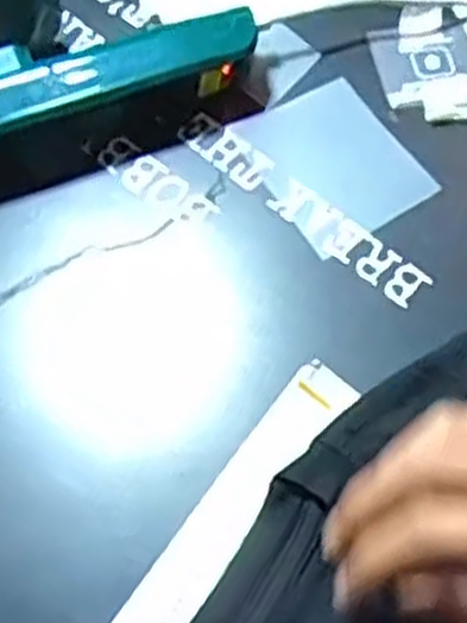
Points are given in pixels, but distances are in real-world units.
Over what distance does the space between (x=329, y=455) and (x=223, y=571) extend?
2.61 inches

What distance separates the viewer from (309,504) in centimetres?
38.0

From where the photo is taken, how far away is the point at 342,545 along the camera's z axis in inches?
12.92

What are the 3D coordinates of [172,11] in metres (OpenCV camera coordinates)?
(-0.035, -0.172, 0.542)

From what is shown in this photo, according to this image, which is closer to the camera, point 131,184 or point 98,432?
point 98,432

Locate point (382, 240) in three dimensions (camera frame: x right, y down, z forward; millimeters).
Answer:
(76, -36, 467)

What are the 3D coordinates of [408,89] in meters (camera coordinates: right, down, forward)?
(0.097, -0.122, 0.513)

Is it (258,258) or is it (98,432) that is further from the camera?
(258,258)

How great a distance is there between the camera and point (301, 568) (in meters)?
0.371

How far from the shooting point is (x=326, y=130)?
502 mm

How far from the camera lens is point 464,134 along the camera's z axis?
19.60 inches

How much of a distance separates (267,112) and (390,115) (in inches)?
2.63

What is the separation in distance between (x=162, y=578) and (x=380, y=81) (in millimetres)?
299

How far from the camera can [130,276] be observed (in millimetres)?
456

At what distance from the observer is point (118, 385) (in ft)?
1.407

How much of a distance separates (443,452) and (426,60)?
290mm

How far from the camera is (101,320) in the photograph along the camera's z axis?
1.464 feet

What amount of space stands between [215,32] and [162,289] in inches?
5.49

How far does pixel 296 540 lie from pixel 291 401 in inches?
2.42

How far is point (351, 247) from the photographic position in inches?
18.31
